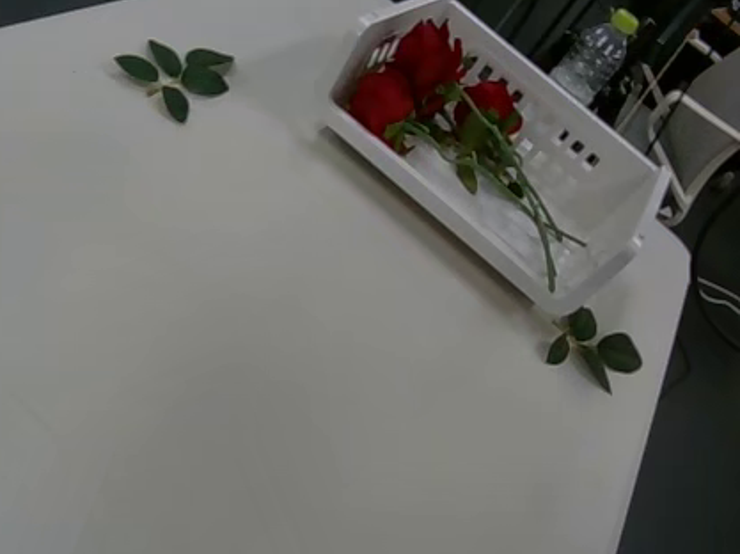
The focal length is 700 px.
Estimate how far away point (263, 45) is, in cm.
83.1
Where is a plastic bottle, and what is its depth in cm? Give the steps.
Position in the image: (591, 55)
Edge pixels: (578, 36), (618, 68)
Apparent span = √((618 - 578)² + (68 - 36)²) = 51 px
True span ≈ 6.9 cm
Distance from the camera = focal length × true span / apparent span = 700 × 6.9 / 51 = 94.7 cm
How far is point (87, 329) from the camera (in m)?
0.49
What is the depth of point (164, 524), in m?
0.43
